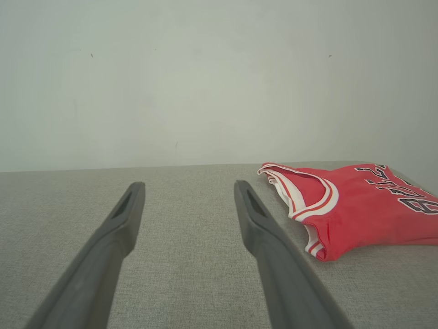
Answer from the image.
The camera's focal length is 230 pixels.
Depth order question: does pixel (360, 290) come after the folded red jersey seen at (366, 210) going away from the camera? No
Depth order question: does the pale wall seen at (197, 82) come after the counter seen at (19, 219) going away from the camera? Yes
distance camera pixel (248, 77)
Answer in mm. 562 millimetres
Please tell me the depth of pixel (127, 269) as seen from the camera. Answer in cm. 21.9 centimetres
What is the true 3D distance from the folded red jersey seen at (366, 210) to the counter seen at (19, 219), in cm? 46.3 centimetres
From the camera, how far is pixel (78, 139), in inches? 24.2 inches
